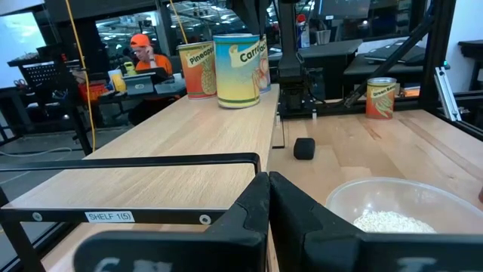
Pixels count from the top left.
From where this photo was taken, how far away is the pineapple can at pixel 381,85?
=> 62.0 cm or so.
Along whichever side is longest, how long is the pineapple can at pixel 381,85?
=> Probably 10.6 cm.
